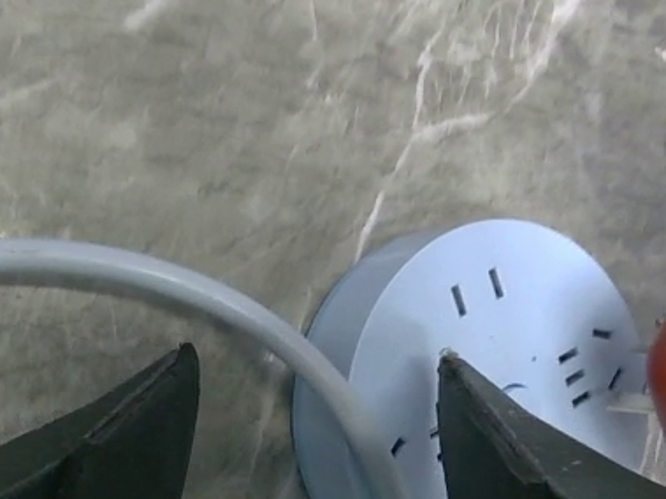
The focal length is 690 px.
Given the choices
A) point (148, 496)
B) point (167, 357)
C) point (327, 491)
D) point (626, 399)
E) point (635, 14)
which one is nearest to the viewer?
point (148, 496)

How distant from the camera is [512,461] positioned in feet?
0.29

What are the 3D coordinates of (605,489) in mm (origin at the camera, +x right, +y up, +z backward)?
(32, -28, -77)

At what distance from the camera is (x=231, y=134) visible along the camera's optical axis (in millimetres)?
177

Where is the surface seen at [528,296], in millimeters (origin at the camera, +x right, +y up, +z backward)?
(51, -12, -179)

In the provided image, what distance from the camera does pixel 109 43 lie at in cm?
16.5

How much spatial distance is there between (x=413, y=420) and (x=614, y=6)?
0.576ft

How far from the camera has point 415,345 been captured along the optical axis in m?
0.16

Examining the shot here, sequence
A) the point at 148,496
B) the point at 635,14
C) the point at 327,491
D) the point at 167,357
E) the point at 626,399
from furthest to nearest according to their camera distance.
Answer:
the point at 635,14 → the point at 626,399 → the point at 327,491 → the point at 167,357 → the point at 148,496

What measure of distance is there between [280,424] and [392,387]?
0.114 ft

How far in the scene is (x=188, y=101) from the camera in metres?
0.17

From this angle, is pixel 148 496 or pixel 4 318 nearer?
pixel 148 496

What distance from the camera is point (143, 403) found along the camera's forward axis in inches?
4.38

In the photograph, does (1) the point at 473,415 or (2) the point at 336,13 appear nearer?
(1) the point at 473,415

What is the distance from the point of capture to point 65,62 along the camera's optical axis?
0.16 metres

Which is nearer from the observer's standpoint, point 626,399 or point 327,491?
point 327,491

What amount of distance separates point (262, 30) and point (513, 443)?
0.13m

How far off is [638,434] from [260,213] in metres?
0.12

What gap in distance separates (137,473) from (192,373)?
39 millimetres

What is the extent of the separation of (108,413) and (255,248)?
0.08m

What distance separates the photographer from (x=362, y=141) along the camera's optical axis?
0.638 ft

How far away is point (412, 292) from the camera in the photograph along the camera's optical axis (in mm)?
162

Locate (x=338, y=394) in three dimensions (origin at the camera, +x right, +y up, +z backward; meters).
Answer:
(0.001, -0.032, -0.151)
